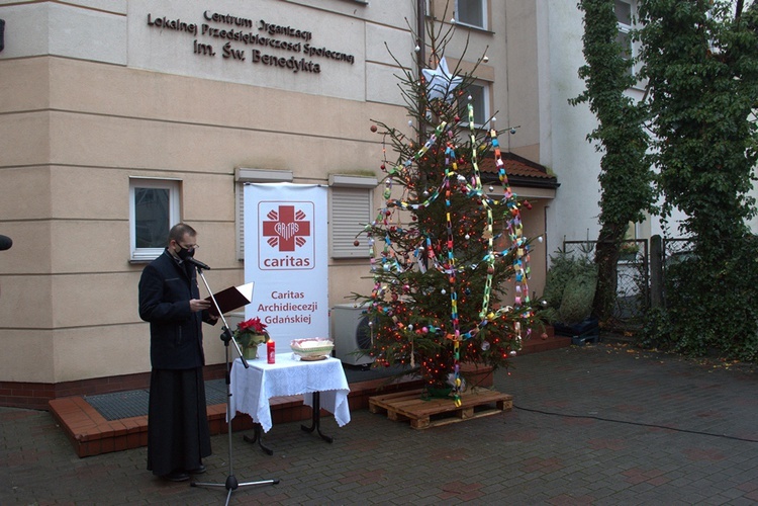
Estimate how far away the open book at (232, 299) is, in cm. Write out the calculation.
Opposite edges: (207, 309), (253, 290)
Physical size: about 39.9 cm
Size in pixels = sqrt((253 - 207)^2 + (309 - 290)^2) = 50 px
Focal length: about 640 px
Depth = focal length * physical size / size in pixels = 640 * 39.9 / 50 = 510.7 cm
